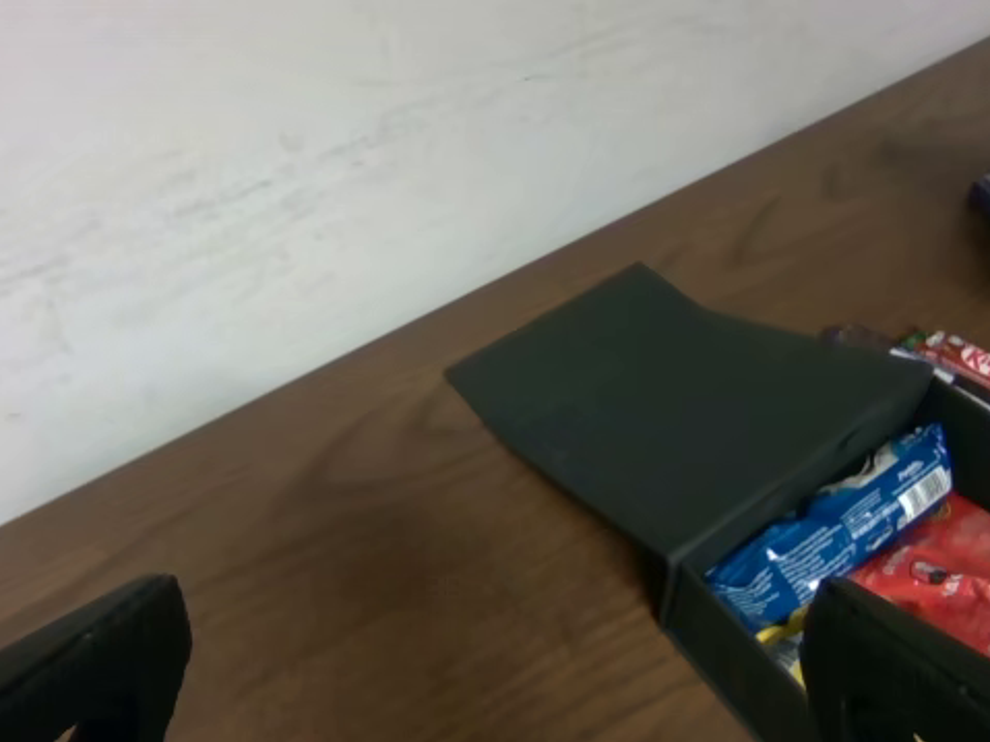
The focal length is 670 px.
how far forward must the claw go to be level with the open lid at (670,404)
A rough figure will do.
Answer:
32 cm.
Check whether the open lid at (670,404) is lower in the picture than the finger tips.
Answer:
No.
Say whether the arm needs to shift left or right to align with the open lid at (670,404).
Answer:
Right.
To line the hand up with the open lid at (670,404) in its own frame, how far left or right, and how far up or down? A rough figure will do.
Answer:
Right: 12 cm, then down: 14 cm.
